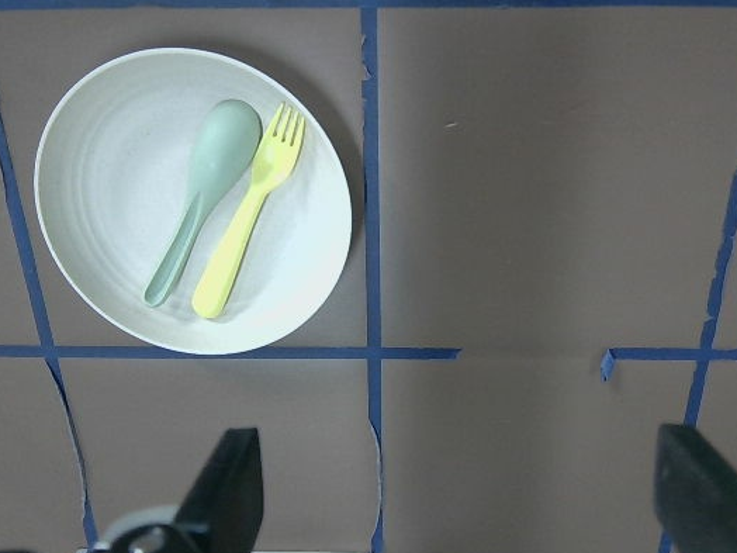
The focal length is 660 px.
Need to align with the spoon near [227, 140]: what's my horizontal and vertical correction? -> 129 millimetres to the left, then 71 millimetres up.
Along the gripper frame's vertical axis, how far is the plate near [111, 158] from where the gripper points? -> 60 millimetres up.
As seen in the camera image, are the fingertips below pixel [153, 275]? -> Yes.
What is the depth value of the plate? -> 425 millimetres.
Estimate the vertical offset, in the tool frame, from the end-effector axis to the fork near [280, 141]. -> 71 millimetres up.
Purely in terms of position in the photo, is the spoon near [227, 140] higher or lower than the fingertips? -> Higher.
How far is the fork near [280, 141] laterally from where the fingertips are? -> 97 millimetres to the left.
